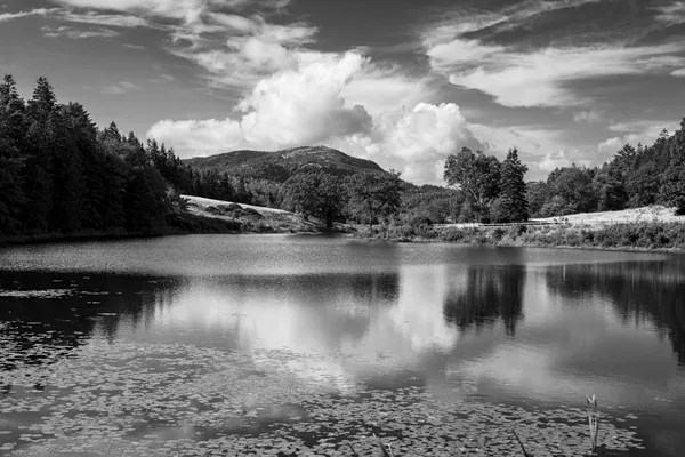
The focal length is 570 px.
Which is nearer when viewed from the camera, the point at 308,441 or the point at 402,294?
the point at 308,441

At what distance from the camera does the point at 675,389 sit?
16.2 meters

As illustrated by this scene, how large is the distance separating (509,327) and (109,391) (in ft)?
55.1

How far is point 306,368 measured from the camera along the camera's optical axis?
17.5m

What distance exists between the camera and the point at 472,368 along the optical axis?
18.0 meters

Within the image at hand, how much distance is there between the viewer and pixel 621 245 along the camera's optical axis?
79.2 metres

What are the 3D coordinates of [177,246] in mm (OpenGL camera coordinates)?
(-22901, -2457, -79250)

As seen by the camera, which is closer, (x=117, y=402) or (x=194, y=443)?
(x=194, y=443)

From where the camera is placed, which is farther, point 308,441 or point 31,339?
point 31,339

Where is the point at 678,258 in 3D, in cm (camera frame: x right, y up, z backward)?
(3639, -327, -6178)

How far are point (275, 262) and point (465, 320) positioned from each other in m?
31.1

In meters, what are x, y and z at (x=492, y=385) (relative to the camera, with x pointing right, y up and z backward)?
(4.24, -4.43, -16.11)

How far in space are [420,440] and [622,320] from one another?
62.5ft

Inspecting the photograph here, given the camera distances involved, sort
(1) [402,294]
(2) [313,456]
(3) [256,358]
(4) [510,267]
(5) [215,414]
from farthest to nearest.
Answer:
(4) [510,267], (1) [402,294], (3) [256,358], (5) [215,414], (2) [313,456]

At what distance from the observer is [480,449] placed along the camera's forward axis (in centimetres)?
1141

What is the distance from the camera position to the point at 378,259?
60.2 metres

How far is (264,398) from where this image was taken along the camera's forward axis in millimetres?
14461

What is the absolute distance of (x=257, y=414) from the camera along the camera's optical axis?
13.3m

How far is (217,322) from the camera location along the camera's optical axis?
24.4 metres

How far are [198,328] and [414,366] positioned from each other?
9607 mm

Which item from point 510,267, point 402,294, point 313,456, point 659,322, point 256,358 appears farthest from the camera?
point 510,267

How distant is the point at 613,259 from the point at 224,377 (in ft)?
182

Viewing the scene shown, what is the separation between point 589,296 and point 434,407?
78.6ft
